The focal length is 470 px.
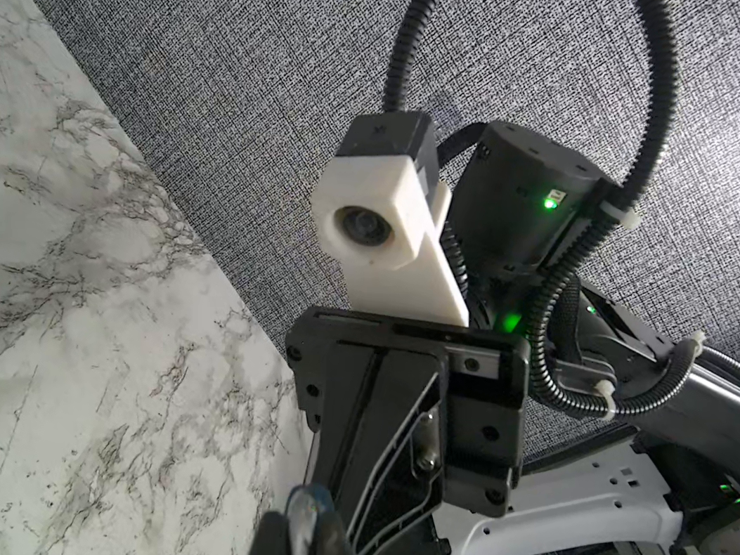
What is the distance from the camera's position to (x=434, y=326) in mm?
205

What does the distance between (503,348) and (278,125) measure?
1.737 feet

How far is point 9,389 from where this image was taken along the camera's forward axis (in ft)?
0.952

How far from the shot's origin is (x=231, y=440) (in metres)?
0.484

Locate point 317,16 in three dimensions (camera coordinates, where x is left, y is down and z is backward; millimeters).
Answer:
(70, -315, -599)

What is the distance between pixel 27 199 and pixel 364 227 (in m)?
0.375

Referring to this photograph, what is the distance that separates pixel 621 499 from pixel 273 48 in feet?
1.950

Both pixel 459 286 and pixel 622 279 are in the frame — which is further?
pixel 622 279

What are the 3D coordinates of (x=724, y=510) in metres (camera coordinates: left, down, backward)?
(-0.266, 0.167, -0.414)

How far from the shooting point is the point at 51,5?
589 millimetres

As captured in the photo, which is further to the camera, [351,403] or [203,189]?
[203,189]

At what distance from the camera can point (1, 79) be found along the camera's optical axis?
0.414 meters

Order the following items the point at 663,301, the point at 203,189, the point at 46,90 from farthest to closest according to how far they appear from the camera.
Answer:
the point at 663,301 > the point at 203,189 > the point at 46,90

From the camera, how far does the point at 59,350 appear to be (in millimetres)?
340

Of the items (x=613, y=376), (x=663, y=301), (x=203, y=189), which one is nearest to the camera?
(x=613, y=376)

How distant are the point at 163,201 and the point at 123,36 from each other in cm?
23.4

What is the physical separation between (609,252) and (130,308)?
61.0 cm

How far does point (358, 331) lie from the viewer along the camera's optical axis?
20.3 centimetres

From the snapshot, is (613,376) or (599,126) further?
(599,126)

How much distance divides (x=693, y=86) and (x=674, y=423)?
0.438 meters

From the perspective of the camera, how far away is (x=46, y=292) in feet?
1.157

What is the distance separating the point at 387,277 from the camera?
0.631 ft

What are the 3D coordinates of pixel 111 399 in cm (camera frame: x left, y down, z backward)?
(21.6, 9.5, -36.5)
